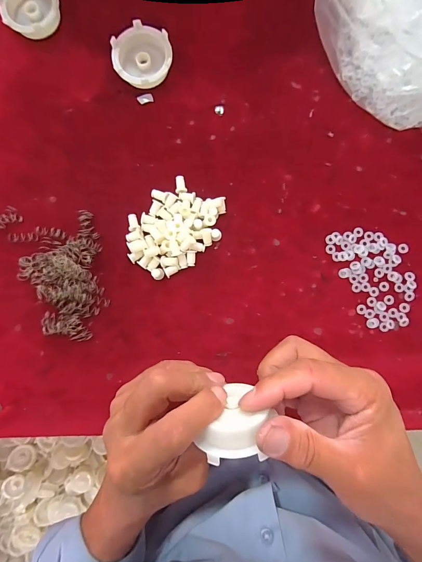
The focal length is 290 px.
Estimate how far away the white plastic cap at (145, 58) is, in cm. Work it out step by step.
Edge pixels: (140, 20), (140, 89)
Real size ~ 7.0 cm
Apparent size = 89 - 20 = 69 px
Depth = focal length * real size / apparent size = 290 * 7.0 / 69 = 29.4 cm
